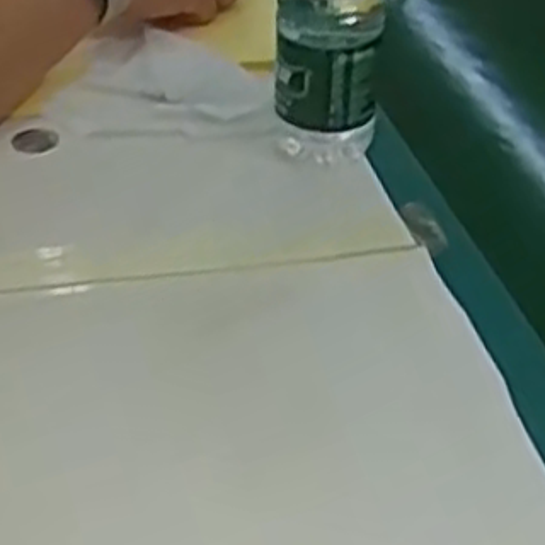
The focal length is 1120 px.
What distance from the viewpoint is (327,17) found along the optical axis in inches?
25.25

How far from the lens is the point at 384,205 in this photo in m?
0.629

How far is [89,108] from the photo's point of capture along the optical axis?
70.0 centimetres

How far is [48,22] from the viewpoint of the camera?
0.694 m

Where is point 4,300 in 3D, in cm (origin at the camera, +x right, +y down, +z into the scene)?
(-13.7, 1.5, 56.3)

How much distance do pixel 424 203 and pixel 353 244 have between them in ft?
0.167

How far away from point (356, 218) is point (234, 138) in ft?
0.363

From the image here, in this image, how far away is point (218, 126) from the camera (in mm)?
693

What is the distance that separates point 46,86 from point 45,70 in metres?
0.011

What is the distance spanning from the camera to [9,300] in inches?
22.14

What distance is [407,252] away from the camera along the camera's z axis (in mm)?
601

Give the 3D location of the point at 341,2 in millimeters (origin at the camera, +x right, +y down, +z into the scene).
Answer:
(38, -151, 633)

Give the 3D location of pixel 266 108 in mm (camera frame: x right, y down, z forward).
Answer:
(-4, -99, 679)

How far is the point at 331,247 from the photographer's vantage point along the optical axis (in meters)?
0.609

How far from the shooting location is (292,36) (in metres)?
0.640
